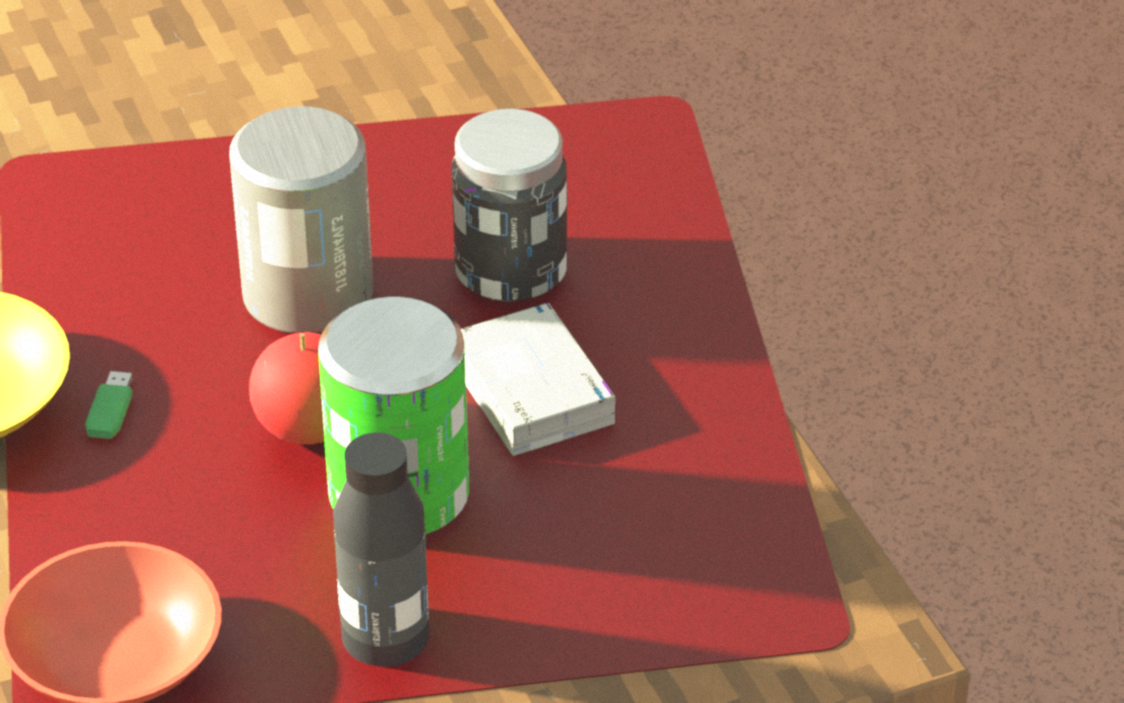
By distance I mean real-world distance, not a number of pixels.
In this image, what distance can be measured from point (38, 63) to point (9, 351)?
283 millimetres

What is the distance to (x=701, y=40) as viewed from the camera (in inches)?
128.69

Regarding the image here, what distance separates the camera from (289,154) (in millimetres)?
1676

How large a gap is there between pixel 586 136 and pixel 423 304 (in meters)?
0.318

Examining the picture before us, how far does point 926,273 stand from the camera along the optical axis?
298.0 centimetres

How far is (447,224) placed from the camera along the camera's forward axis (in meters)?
1.805

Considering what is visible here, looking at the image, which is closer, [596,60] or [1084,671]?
[1084,671]

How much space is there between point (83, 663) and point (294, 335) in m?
0.221

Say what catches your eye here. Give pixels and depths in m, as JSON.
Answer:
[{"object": "USB stick", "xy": [110, 406], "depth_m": 1.676}, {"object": "box", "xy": [534, 380], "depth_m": 1.671}]

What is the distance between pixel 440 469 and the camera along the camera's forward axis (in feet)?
5.193

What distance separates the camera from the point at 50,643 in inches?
60.86

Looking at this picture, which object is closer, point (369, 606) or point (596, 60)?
point (369, 606)

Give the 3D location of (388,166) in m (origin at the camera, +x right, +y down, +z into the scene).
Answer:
(-0.104, -0.111, 1.847)

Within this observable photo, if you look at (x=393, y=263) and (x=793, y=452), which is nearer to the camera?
(x=793, y=452)

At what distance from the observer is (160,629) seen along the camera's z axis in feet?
5.105

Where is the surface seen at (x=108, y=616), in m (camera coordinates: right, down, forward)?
(-0.230, 0.134, 1.563)

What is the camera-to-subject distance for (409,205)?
1.819 meters

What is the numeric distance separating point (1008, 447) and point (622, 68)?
675mm
